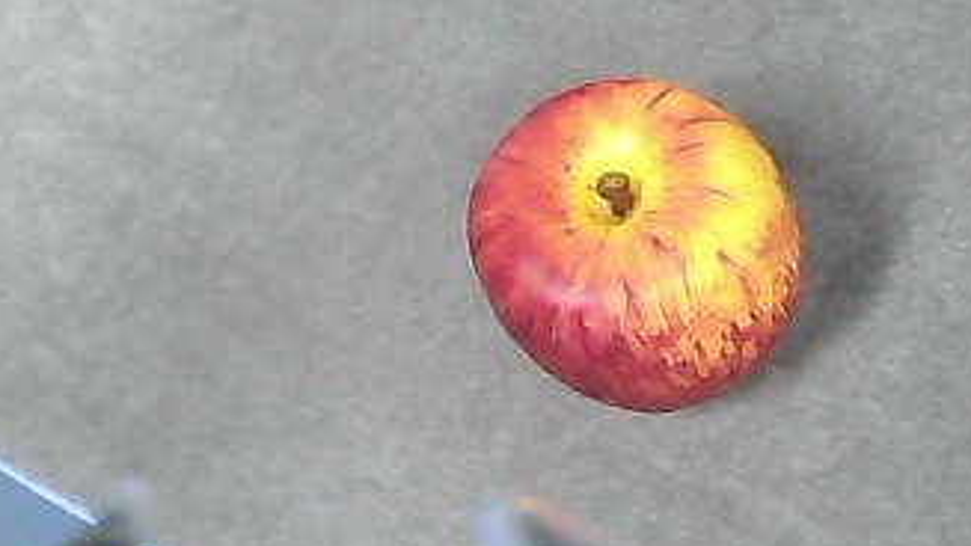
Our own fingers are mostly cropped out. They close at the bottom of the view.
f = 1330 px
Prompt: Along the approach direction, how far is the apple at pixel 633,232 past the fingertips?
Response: 14.8 centimeters.

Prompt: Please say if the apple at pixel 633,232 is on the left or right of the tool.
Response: Right.

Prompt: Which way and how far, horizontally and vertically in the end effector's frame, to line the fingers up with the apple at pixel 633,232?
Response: Right: 6.5 centimeters, down: 2.1 centimeters.

